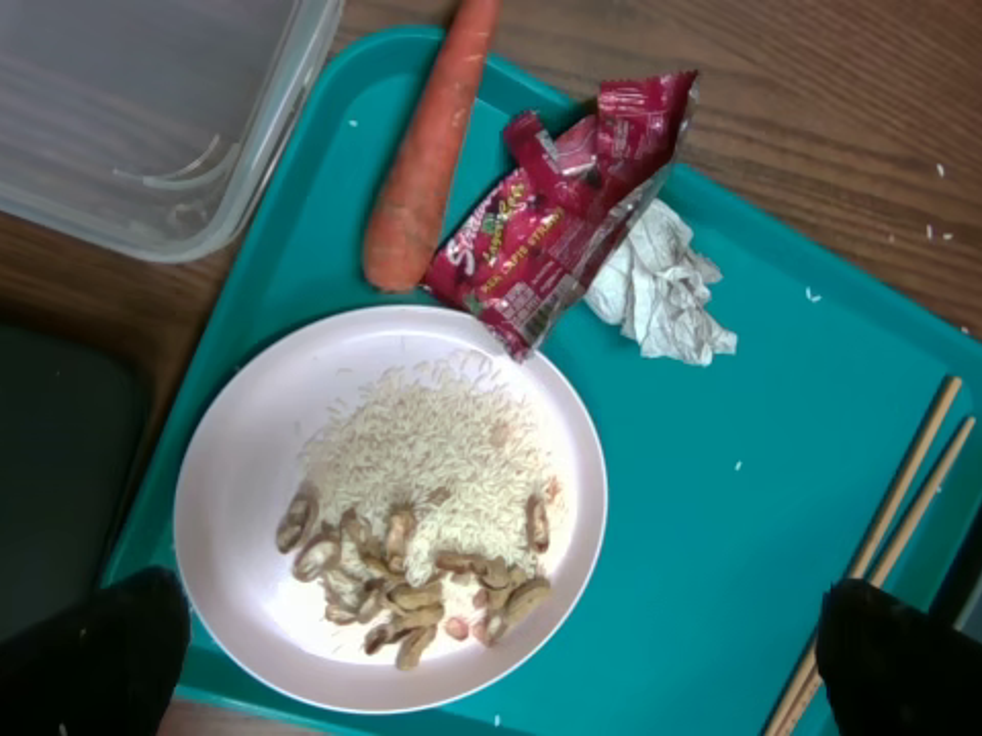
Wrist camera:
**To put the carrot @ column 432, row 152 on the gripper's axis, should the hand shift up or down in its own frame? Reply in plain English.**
To aim directly at the carrot @ column 432, row 152, the end effector must shift, in its own frame, up.

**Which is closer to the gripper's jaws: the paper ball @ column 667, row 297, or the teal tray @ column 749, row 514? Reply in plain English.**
The paper ball sits closer.

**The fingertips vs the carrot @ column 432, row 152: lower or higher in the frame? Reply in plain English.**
The fingertips are lower in the frame.

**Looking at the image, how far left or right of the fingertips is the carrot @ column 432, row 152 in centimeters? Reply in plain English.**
Around 2.7cm to the left.

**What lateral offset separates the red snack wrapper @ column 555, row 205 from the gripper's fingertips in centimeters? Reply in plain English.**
It comes to 2.2cm to the right.

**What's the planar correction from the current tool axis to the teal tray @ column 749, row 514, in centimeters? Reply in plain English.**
The sideways and vertical offset from the gripper's axis to the teal tray @ column 749, row 514 is 13.2cm to the right and 15.4cm down.

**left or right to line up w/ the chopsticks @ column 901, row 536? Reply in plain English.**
Pretty sure it's right.

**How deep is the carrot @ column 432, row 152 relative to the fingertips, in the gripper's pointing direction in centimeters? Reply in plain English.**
I'd say 19.8cm.

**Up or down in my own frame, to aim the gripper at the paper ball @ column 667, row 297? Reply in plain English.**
For pointing at the paper ball @ column 667, row 297, the required vertical shift in the tool frame is down.

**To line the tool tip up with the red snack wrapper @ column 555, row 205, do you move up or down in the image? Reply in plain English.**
Go up to aim at the red snack wrapper @ column 555, row 205.

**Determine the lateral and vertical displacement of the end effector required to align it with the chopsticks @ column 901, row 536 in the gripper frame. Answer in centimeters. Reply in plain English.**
The alignment correction needed for the chopsticks @ column 901, row 536 in the gripper frame is 23.0cm to the right and 18.2cm down.

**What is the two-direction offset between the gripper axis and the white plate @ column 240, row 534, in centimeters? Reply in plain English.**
In the tool frame, pointing the fingers straight at the white plate @ column 240, row 534 calls for a shift of 11.3cm to the left and 11.6cm down.

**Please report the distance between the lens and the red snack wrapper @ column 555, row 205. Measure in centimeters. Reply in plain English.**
Approximately 28.1cm.

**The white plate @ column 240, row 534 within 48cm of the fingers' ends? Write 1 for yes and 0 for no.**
1

